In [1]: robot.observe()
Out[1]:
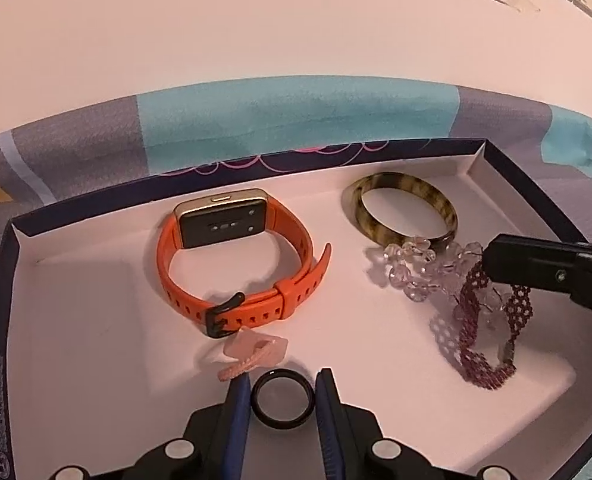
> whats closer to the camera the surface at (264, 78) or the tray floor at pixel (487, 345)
tray floor at pixel (487, 345)
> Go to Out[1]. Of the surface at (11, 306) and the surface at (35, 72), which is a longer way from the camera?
surface at (35, 72)
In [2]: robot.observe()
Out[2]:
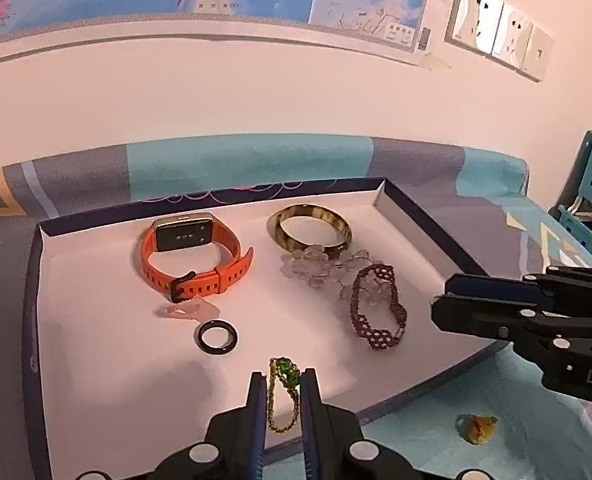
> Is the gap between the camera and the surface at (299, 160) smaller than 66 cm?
yep
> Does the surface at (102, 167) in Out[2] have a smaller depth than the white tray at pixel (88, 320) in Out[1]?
nope
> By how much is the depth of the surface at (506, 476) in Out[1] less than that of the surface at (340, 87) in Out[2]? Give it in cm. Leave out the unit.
29.6
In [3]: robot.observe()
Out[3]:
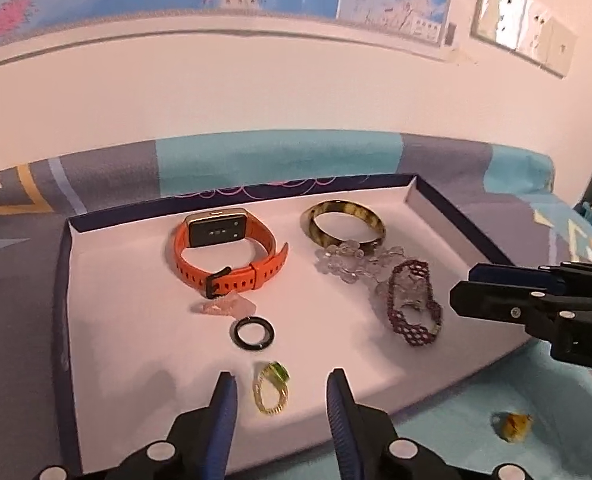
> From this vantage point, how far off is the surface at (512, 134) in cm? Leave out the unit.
47.6
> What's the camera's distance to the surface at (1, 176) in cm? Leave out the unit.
23.1
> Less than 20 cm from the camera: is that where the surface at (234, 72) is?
nope
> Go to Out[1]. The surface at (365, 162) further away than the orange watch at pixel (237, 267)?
yep
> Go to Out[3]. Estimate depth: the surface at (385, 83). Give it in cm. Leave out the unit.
35.3
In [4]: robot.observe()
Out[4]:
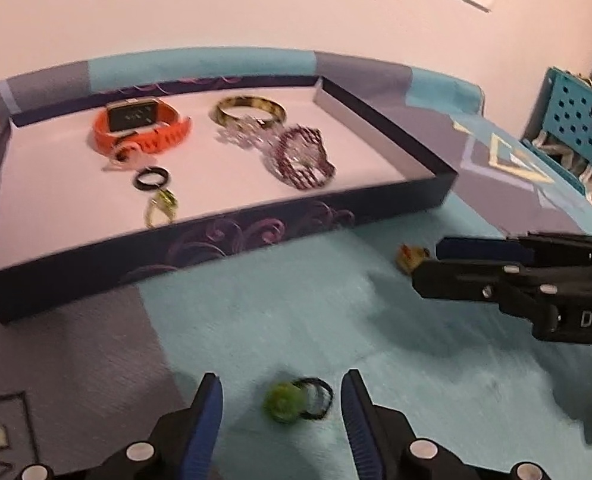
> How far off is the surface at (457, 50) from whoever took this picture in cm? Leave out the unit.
51.8
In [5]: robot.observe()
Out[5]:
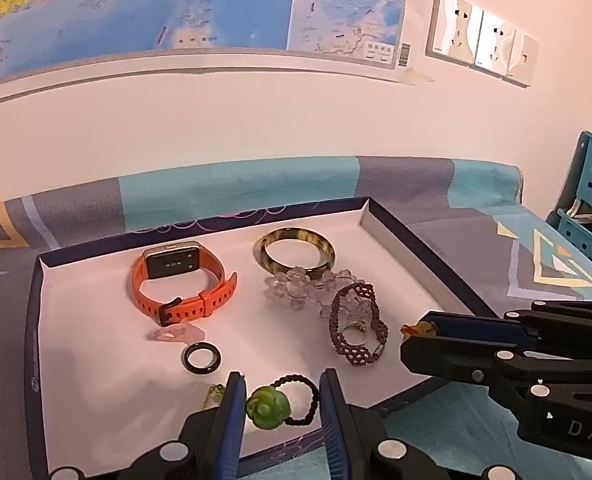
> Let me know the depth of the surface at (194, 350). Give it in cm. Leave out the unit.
21.1
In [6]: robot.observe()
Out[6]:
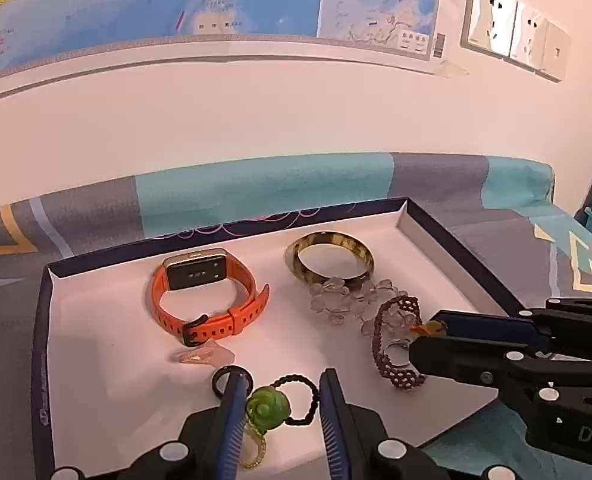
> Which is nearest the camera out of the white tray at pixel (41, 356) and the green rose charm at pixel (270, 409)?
green rose charm
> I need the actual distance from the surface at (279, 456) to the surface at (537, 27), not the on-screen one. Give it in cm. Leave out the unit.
56.3
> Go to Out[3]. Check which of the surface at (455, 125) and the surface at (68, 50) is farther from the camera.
surface at (455, 125)
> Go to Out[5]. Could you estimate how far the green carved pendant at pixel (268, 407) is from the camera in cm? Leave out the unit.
11.3
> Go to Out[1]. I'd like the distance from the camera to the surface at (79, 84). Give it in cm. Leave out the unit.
18.4
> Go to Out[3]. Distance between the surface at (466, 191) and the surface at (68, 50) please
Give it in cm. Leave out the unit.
46.6
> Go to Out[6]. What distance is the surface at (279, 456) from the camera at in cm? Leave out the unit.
15.4
